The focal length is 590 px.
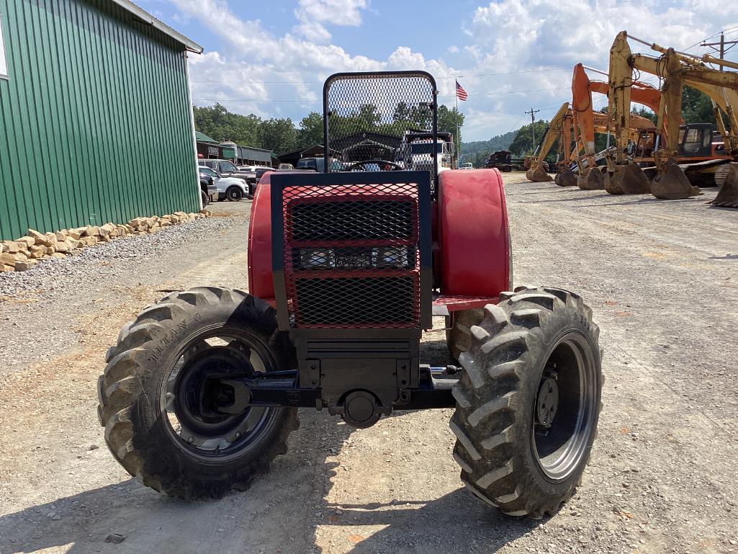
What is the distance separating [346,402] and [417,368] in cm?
41

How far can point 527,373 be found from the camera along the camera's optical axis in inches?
106

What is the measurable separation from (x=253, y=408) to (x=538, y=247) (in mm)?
9206

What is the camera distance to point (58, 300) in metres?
8.02

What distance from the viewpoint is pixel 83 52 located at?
13.3 meters

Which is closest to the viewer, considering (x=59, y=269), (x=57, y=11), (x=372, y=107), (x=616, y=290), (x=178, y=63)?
(x=372, y=107)

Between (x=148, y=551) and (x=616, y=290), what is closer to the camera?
(x=148, y=551)

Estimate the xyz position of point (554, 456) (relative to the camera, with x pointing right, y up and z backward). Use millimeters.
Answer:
(979, -949, -3111)

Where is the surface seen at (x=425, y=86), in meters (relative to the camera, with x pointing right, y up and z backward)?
(0.43, 1.45, -4.48)

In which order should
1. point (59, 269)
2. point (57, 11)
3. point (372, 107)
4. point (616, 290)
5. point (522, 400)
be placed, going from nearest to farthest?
point (522, 400) → point (372, 107) → point (616, 290) → point (59, 269) → point (57, 11)

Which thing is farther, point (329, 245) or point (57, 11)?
point (57, 11)

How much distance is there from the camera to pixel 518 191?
30469 mm

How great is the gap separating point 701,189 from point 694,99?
5044 centimetres

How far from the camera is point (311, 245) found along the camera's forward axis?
2893 mm

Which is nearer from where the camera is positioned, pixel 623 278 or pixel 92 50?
pixel 623 278

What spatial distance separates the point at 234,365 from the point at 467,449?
145 centimetres

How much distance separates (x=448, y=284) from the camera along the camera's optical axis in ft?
12.4

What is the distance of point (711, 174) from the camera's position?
24.8 m

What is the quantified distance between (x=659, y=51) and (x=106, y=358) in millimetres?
22566

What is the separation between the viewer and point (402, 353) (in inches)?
119

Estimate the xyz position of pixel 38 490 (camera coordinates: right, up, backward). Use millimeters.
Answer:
(-1906, -1233, -3391)

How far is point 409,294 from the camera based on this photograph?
2.94 metres

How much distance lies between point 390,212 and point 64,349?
15.1 ft
